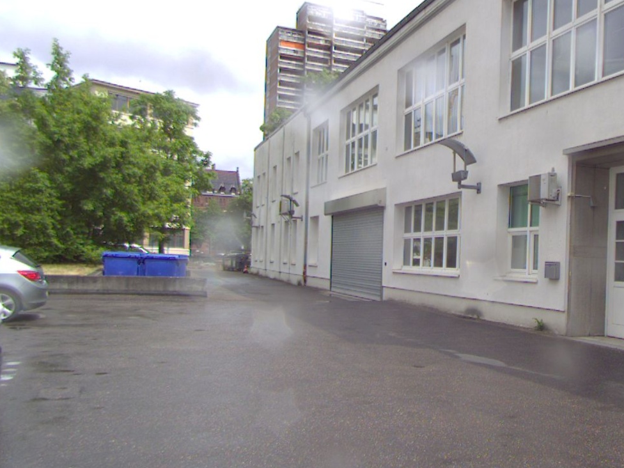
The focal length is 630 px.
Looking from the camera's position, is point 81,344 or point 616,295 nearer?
point 81,344

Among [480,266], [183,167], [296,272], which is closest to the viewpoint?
[480,266]

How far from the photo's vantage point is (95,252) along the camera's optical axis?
26.3 m

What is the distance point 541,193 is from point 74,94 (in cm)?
2141

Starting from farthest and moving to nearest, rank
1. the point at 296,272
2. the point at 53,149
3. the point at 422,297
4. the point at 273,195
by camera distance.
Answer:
the point at 273,195 > the point at 296,272 > the point at 53,149 > the point at 422,297

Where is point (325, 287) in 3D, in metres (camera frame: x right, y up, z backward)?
(0.65, -2.20, -26.99)

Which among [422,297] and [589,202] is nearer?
[589,202]

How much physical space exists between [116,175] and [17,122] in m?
4.07

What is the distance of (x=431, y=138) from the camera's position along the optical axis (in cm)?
1782

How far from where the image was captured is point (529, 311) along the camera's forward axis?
12844mm

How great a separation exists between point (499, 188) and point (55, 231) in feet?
62.7

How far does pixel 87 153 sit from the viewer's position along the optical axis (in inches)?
1063

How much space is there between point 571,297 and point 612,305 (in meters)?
0.80

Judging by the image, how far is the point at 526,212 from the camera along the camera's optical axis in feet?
44.5

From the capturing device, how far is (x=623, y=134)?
1014 centimetres

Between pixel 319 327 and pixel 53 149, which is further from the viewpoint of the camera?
pixel 53 149

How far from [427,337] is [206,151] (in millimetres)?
50753

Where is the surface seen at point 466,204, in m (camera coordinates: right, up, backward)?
(3.94, 0.74, -15.71)

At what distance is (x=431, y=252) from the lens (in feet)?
60.2

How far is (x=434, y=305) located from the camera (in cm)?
1716

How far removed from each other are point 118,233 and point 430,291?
633 inches

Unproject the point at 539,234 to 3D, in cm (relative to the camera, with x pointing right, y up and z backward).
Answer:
(470, 1, -1252)

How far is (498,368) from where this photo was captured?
1401 centimetres
